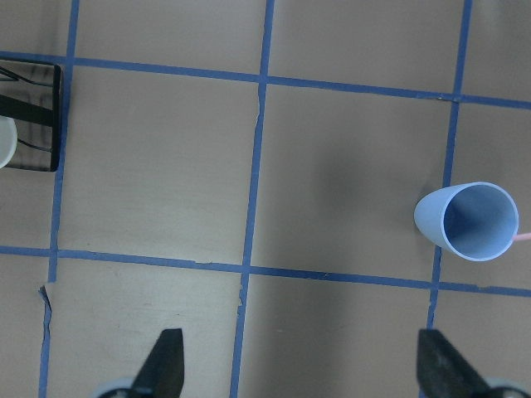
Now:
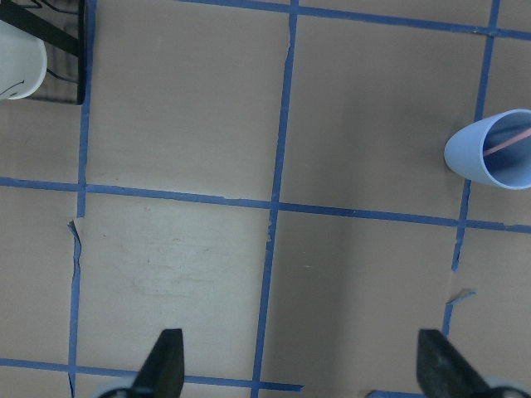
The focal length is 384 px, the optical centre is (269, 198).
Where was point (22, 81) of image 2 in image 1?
out of view
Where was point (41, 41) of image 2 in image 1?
[12, 119]
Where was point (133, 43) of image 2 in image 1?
[107, 112]
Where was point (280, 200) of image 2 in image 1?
[252, 263]
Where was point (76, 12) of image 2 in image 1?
[51, 85]
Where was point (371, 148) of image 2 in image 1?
[341, 212]
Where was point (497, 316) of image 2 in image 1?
hidden
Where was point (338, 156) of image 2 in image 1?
[309, 219]
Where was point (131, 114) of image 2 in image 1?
[104, 180]
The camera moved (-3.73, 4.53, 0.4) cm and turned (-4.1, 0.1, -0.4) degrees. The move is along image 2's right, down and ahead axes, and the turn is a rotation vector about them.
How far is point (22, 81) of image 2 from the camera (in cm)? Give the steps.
Same point in image 1: out of view, so can't triangulate
Depth by eye: about 37.3 cm
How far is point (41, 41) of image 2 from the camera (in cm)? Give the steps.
Same point in image 1: (12, 119)
Lens distortion: small
Without the rotation = (12, 119) rotated by (4.1, -0.1, 0.4) degrees = (7, 88)
Shift in y = 88 - 41 = 47 px
Pixels from centre = 88 - 198 = -110 px
Depth = (focal length * move down - pixels from centre * move ahead) / shift = (384 * 4.53 - (-110) * 0.4) / 47 = (1739.52 - (-44)) / 47 = 1783.52 / 47 = 37.9 cm
